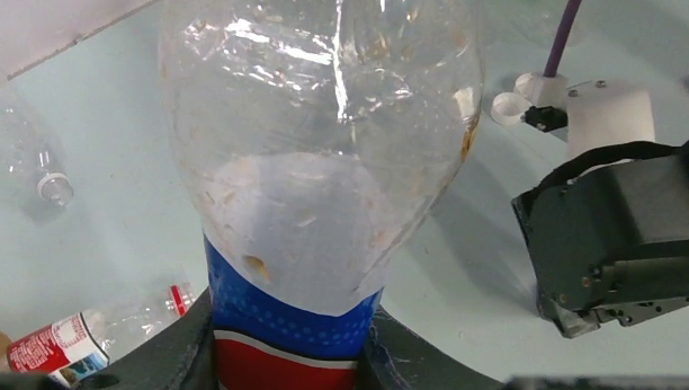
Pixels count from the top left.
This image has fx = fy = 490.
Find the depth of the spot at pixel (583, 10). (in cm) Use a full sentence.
The camera depth at the spot at pixel (583, 10) is 57.5 cm.

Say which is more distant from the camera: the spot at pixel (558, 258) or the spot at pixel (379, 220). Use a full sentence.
Comparing the spot at pixel (558, 258) with the spot at pixel (379, 220), the object at greater depth is the spot at pixel (558, 258).

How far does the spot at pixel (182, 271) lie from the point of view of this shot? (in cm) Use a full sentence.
The spot at pixel (182, 271) has a depth from the camera of 43.9 cm.

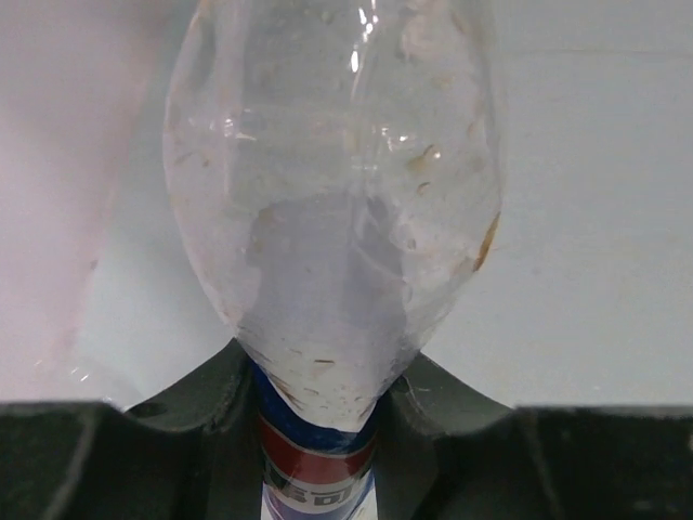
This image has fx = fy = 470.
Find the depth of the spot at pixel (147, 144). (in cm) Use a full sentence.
The camera depth at the spot at pixel (147, 144) is 58.1 cm.

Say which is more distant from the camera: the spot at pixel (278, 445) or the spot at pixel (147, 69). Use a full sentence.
Comparing the spot at pixel (278, 445) with the spot at pixel (147, 69), the object at greater depth is the spot at pixel (147, 69).

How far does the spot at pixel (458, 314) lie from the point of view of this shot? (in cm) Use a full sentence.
The spot at pixel (458, 314) has a depth from the camera of 31.0 cm.

